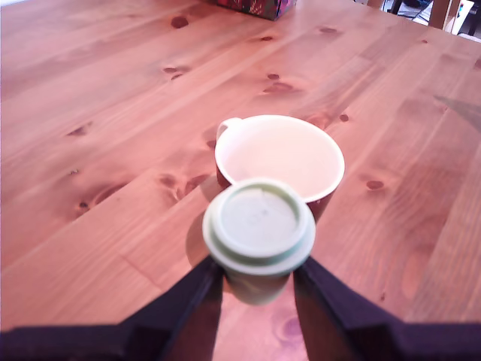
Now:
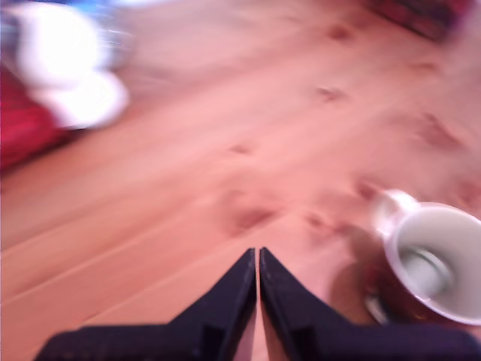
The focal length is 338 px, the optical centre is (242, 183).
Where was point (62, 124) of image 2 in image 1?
out of view
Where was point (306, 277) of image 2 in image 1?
[160, 235]
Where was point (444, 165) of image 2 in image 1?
[290, 111]
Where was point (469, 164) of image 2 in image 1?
[312, 106]
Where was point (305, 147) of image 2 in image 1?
[153, 119]
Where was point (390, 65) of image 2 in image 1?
[232, 42]
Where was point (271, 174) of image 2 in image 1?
[116, 149]
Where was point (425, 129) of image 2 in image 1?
[270, 86]
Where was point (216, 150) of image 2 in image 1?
[48, 137]
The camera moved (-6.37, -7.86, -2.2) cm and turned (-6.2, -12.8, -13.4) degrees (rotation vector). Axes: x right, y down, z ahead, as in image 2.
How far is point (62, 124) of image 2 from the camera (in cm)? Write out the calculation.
In image 1: out of view, so can't triangulate
Depth by eye ≈ 35.8 cm
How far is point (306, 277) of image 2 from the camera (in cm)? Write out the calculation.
In image 1: (160, 235)
Lens distortion: small
With the camera's turn undone = (160, 235) rotated by (6.2, 12.8, 13.4) degrees = (232, 186)
Shift in y = 186 - 277 = -91 px
Pixels from centre = 186 - 183 = 3 px
Depth = (focal length × move down - pixels from centre × move ahead) / shift = (338 × (-7.86) - 3 × (-2.2)) / (-91) = (-2656.68 - (-6.6)) / (-91) = -2650.08 / (-91) = 29.1 cm
